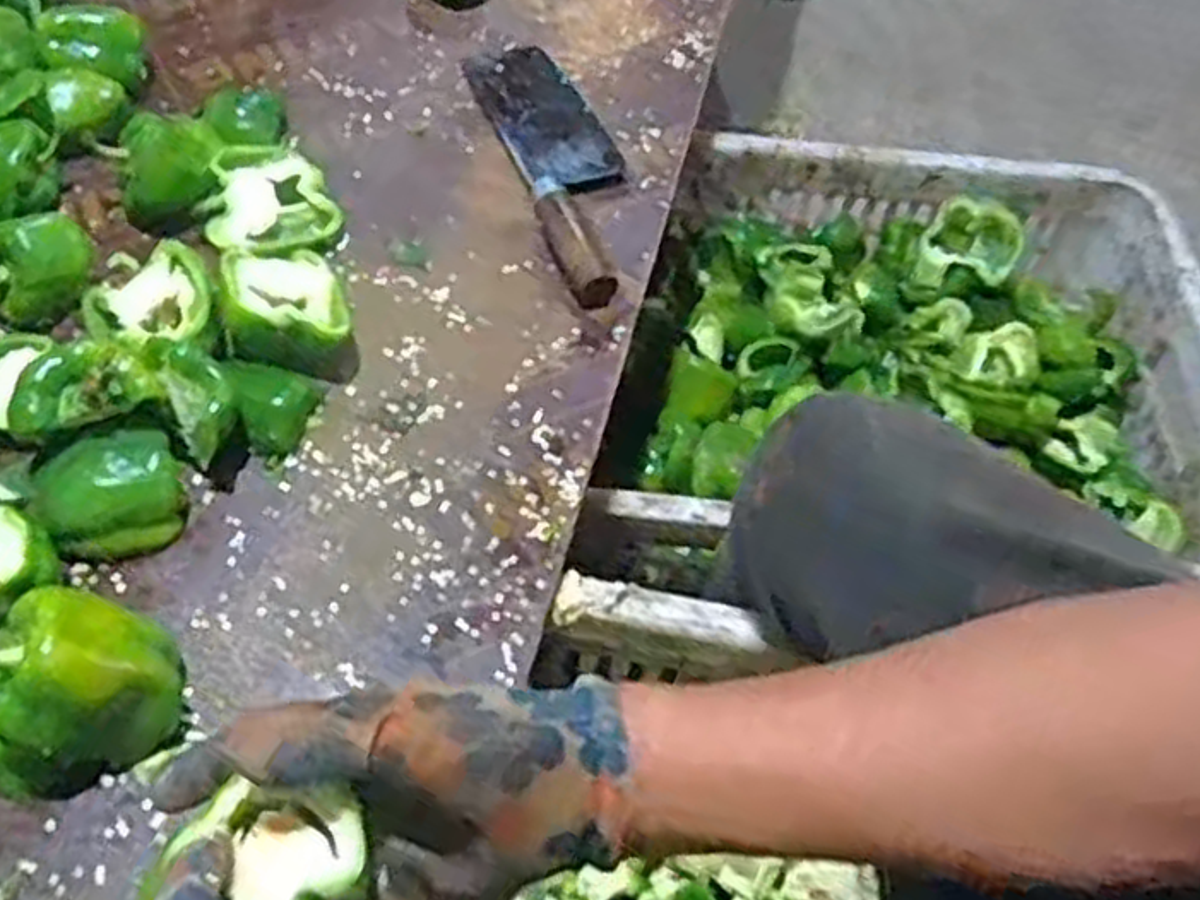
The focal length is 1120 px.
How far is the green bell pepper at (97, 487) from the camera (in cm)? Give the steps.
Edges: (25, 495), (189, 495)
Physical size: about 7.8 cm
Apparent size = 189 - 25 = 164 px
Distance = focal length * physical size / apparent size = 1120 * 7.8 / 164 = 53.3 cm
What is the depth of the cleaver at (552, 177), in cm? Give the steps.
Edges: (490, 53), (611, 303)
Physical size: about 18.2 cm
Apparent size = sqrt((611 - 490)^2 + (303 - 53)^2) = 278 px
Distance = focal length * physical size / apparent size = 1120 * 18.2 / 278 = 73.3 cm
